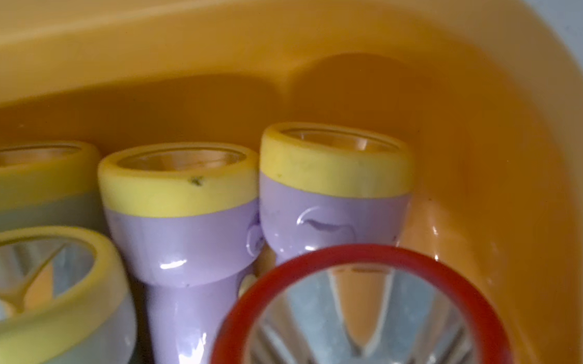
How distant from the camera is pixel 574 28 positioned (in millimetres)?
106

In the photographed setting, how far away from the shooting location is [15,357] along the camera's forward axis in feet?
0.274

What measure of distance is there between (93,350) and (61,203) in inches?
1.77

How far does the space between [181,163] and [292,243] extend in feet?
0.150

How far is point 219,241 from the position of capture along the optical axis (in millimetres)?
105

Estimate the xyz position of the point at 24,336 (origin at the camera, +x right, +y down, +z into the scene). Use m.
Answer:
(-0.056, 0.031, 0.084)

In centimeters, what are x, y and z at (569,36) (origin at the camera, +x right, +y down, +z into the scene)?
(9.4, -4.6, 10.7)

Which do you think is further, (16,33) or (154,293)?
(154,293)

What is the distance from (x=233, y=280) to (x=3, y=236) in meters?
0.059

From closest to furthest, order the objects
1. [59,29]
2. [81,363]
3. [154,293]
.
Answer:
[59,29]
[81,363]
[154,293]

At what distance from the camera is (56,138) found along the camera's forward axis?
0.141 m

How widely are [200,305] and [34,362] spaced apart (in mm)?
40

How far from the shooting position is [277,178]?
9.5cm

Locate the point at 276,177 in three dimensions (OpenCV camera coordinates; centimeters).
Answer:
(-0.3, -0.1, 9.5)

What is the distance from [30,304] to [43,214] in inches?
1.01

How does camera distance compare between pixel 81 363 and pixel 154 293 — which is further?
pixel 154 293

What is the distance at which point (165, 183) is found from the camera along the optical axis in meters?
0.100

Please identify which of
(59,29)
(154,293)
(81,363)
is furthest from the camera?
(154,293)

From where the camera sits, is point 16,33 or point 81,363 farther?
point 81,363

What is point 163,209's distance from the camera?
0.102 meters

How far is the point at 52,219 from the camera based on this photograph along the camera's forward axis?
11.7cm

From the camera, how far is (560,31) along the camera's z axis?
0.108 meters

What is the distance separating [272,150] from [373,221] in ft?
0.104
